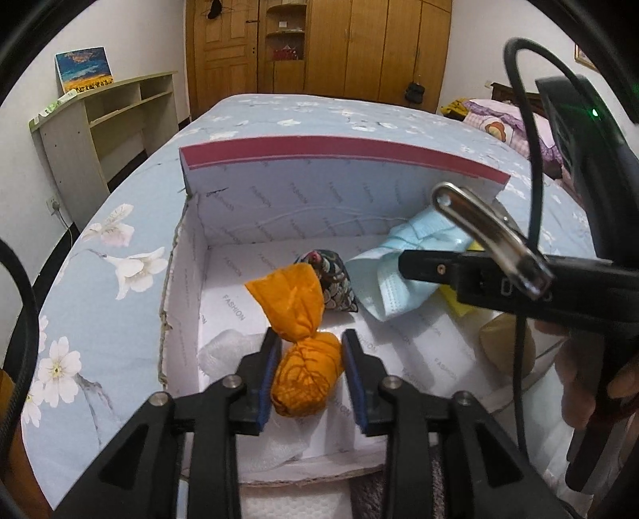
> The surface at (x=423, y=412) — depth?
6.3 cm
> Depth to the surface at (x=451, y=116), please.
155.1 cm
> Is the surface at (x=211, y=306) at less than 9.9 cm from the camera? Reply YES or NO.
NO
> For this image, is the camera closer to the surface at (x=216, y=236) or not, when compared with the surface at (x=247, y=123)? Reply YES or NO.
YES
